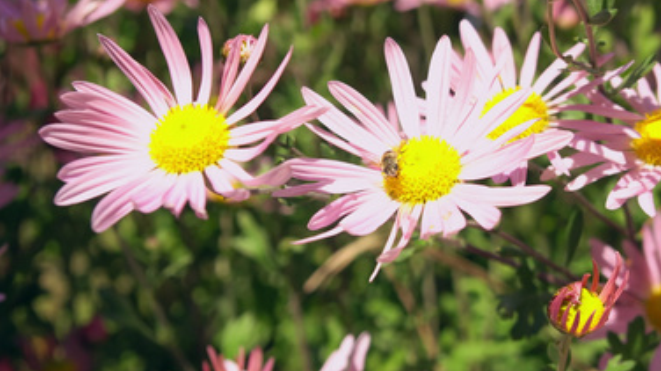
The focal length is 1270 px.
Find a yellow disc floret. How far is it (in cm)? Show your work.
Pixel: (422, 171)
Endpoints: (389, 196), (452, 148)
Size in pixels = sqrt((452 - 389)^2 + (196 - 148)^2) = 79 px
Real size ≈ 1.8 cm
Distance = focal length * real size / size in pixels = 1270 * 1.8 / 79 = 28.9 cm
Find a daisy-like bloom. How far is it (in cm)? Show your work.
Pixel: (164, 134)
Endpoints: (58, 173), (319, 109)
Size in pixels = sqrt((319 - 58)^2 + (173 - 109)^2) = 269 px
Real size ≈ 6.3 cm
Distance = focal length * real size / size in pixels = 1270 * 6.3 / 269 = 29.7 cm
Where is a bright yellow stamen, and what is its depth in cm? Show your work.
Pixel: (188, 139)
Endpoints: (150, 155), (225, 123)
Size in pixels = sqrt((225 - 150)^2 + (155 - 123)^2) = 82 px
Real size ≈ 1.9 cm
Distance = focal length * real size / size in pixels = 1270 * 1.9 / 82 = 29.4 cm
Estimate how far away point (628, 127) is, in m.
0.31
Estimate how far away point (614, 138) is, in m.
0.31
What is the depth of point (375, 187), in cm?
29.9
